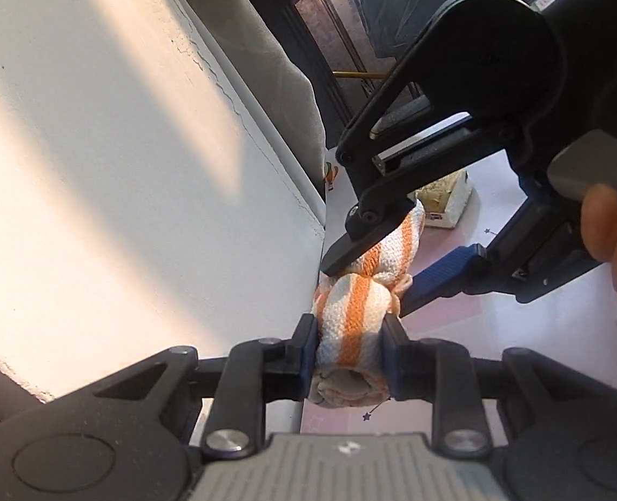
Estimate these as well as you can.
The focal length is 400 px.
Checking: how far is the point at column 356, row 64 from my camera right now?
56.5 inches
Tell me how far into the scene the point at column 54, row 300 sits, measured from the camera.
6.3 inches
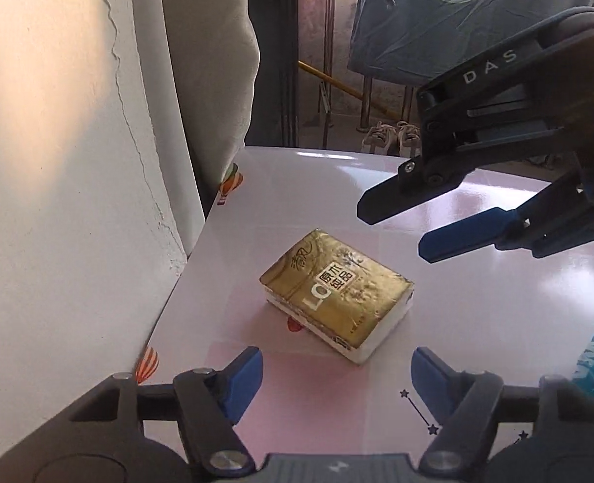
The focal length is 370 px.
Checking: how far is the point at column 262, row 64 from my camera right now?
19.8 inches
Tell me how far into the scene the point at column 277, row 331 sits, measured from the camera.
8.7 inches
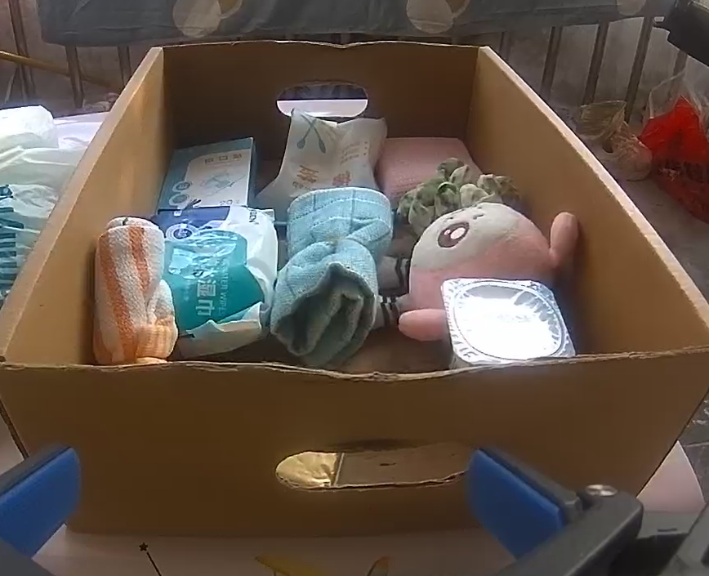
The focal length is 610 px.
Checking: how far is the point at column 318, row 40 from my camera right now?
61.1 inches
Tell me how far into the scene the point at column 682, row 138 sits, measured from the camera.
54.7 inches
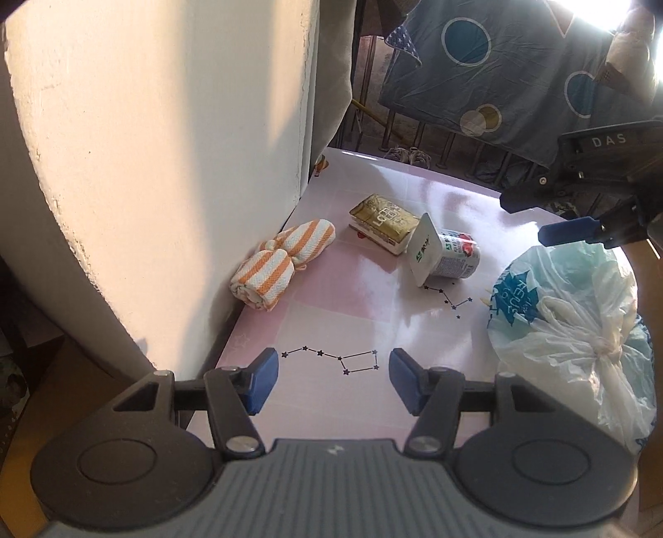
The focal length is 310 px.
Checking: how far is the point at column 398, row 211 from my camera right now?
14.5 inches
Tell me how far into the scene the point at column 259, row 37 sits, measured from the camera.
6.7 inches
